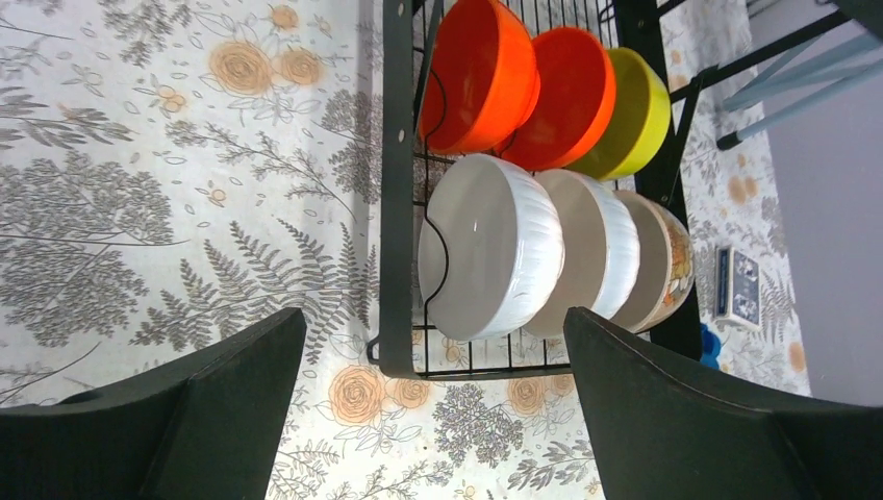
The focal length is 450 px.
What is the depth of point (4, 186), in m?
0.235
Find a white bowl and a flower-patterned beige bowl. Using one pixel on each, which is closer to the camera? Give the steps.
White bowl: at (492, 214), depth ≈ 25.9 cm
Flower-patterned beige bowl: at (663, 283), depth ≈ 30.4 cm
Compare the depths: 25.9 < 30.4
Answer: white bowl
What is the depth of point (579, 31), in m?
0.327
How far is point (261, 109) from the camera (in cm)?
30.8
